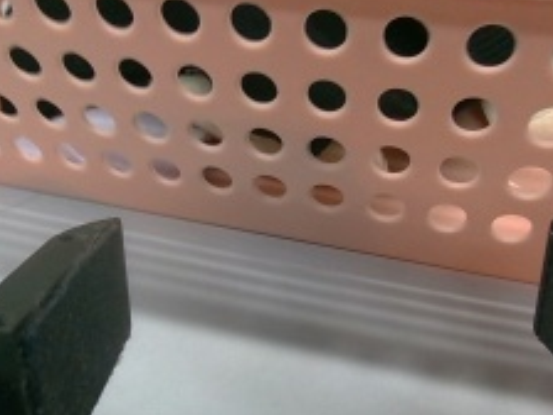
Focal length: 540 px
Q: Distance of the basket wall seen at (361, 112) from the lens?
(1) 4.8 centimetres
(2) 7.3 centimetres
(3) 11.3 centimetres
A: 3
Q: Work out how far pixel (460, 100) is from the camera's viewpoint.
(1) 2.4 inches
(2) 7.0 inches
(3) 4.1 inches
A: 3
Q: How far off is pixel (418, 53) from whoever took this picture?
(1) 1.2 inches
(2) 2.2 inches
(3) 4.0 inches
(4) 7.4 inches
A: 3
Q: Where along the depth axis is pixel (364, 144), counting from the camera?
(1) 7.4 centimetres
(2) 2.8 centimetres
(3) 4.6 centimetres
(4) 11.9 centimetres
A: 4
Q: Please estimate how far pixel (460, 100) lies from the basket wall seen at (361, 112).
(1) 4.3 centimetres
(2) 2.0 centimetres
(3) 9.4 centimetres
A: 2
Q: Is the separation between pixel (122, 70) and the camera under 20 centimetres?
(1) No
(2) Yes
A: 2
